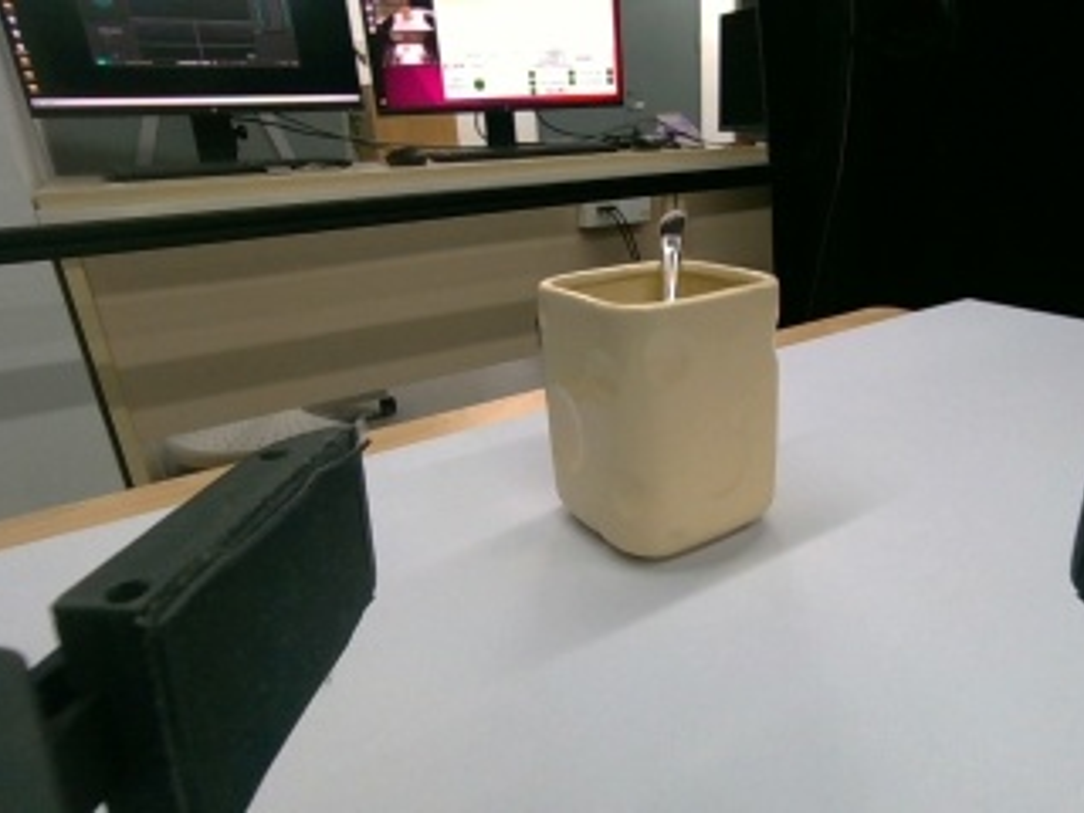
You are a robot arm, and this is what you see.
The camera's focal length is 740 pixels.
Determine whether the cup at <662, 404> is narrower than 200 millimeters.
[A] Yes [B] No
[A]
